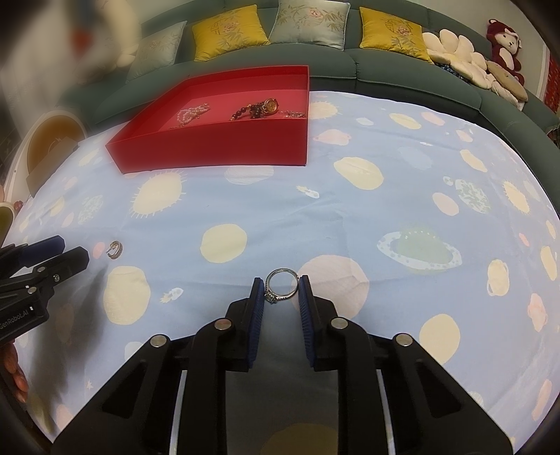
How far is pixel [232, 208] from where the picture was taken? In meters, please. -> 0.169 m
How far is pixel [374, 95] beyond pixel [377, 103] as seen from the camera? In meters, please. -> 0.410 m
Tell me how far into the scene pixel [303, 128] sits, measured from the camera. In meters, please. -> 0.163 m
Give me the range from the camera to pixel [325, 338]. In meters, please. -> 0.073 m
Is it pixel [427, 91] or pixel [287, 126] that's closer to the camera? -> Pixel [287, 126]
